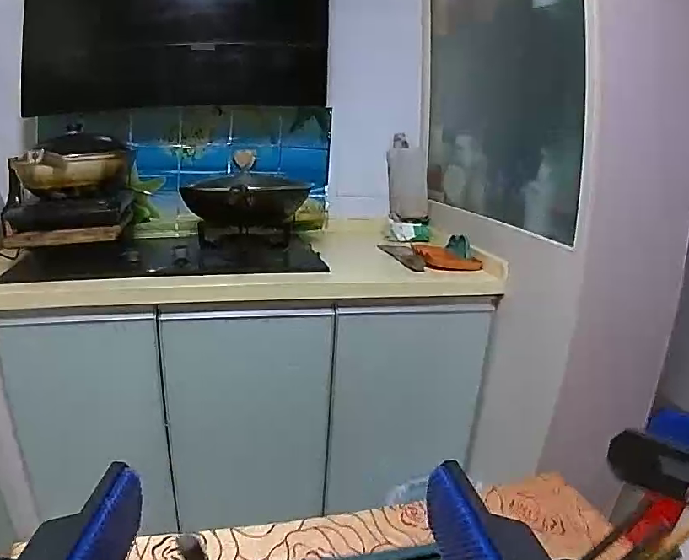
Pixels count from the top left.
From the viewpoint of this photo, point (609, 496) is 109.4cm away.
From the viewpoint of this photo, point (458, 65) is 134.7cm away.
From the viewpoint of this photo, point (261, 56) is 131.9cm away.
